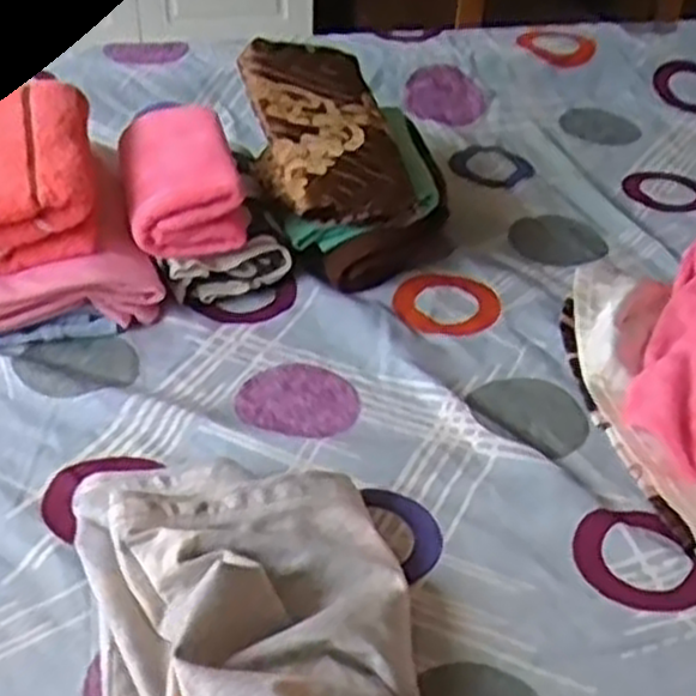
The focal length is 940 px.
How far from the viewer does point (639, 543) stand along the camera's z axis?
0.634m

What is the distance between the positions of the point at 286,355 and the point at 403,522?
0.191 metres

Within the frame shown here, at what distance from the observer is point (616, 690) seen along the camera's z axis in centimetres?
55.7

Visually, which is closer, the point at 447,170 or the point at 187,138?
the point at 187,138

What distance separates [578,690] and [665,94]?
0.781m

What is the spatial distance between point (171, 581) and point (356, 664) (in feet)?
0.410

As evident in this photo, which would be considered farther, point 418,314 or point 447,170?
point 447,170

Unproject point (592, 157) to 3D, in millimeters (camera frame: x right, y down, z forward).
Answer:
(265, -207, 1022)

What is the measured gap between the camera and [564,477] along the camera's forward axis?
0.674 meters

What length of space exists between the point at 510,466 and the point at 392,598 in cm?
15.8

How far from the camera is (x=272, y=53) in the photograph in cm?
91.4

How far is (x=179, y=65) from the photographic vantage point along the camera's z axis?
1.060 m

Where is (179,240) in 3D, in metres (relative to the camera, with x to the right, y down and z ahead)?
(-0.136, -0.087, 0.773)

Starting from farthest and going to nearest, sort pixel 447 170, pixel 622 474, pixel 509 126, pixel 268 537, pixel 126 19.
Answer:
pixel 126 19 → pixel 509 126 → pixel 447 170 → pixel 622 474 → pixel 268 537

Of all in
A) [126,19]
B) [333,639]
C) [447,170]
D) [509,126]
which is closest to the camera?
[333,639]

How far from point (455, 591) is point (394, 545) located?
5.3cm

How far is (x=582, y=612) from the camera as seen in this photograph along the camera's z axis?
59.6 cm

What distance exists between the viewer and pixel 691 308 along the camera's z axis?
2.665ft

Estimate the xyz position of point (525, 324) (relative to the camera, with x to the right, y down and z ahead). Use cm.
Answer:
(15.3, -2.1, 80.9)

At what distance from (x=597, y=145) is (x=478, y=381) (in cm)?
40.4

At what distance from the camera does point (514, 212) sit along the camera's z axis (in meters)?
0.934

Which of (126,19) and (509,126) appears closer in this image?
(509,126)

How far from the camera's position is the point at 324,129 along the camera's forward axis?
0.815m
